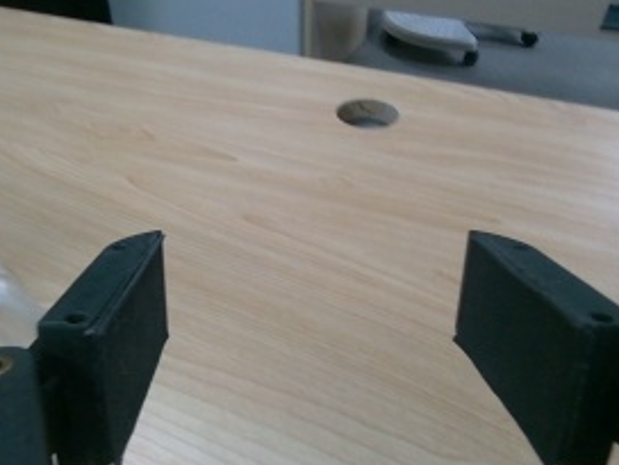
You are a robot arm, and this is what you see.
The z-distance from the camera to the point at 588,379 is 7.0 cm.
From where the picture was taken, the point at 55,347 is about 6.4 cm away.
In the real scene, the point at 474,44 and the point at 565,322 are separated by 194.7 cm, point to point.
